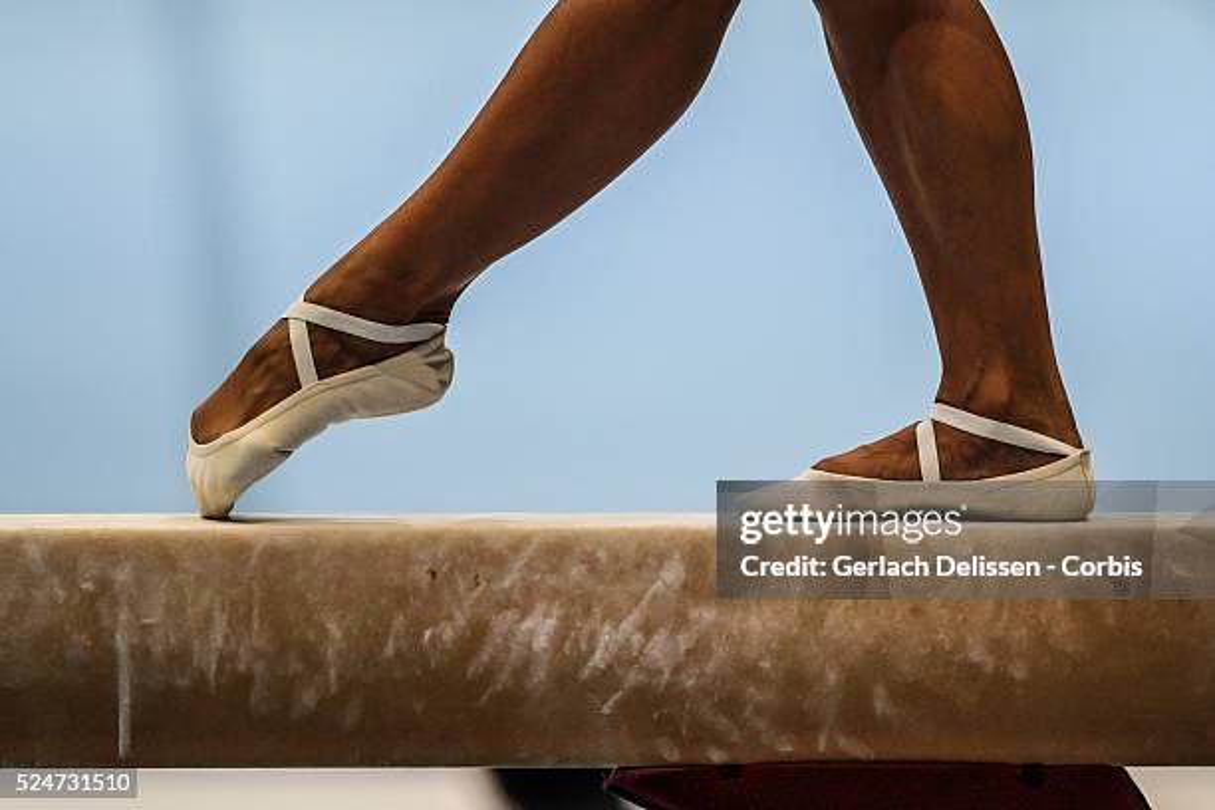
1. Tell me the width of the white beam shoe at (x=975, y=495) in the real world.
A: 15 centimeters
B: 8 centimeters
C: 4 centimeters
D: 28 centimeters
B
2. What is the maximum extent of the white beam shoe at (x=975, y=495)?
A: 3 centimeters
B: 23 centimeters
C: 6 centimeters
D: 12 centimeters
B
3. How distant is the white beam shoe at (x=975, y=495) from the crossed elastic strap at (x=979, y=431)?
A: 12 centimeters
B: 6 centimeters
B
